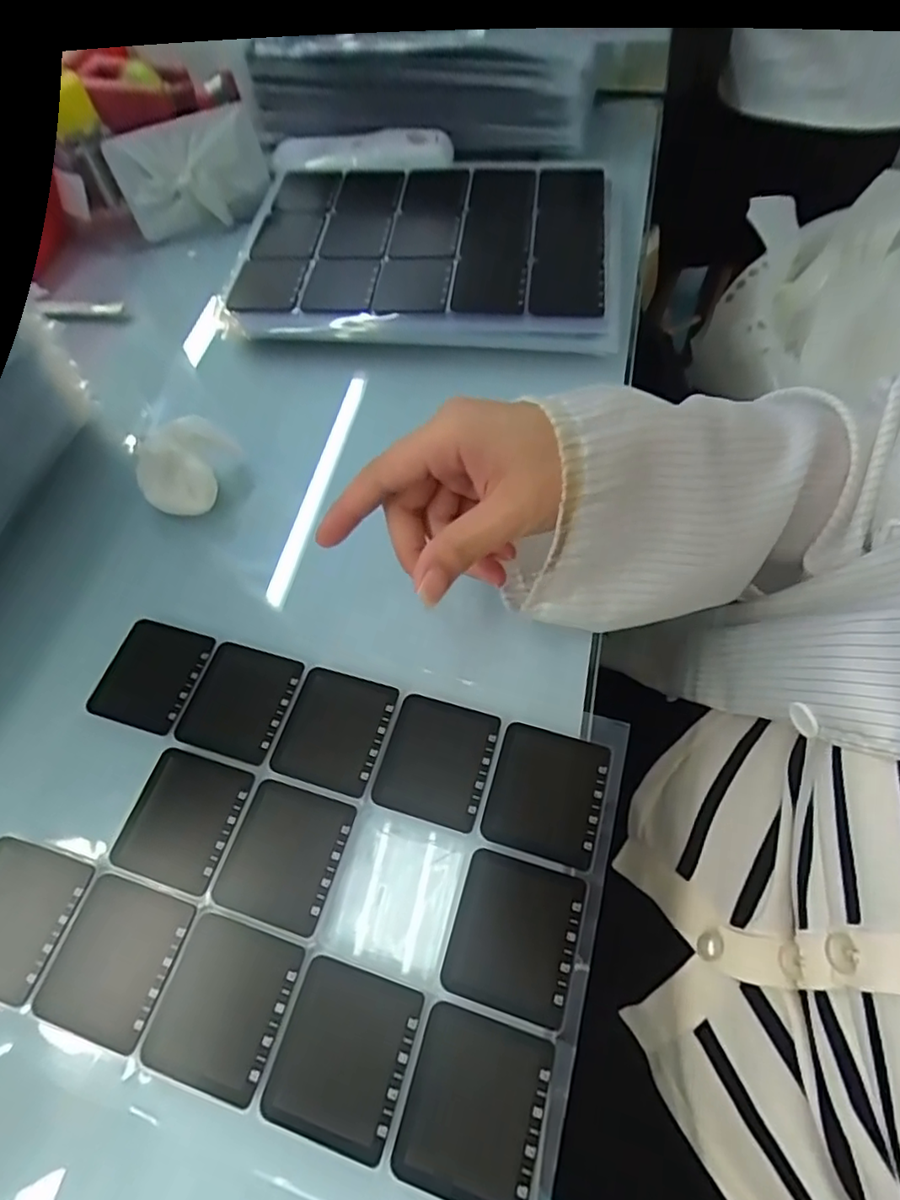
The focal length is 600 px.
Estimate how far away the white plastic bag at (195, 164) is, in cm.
49.8
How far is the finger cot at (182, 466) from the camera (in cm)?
35.4
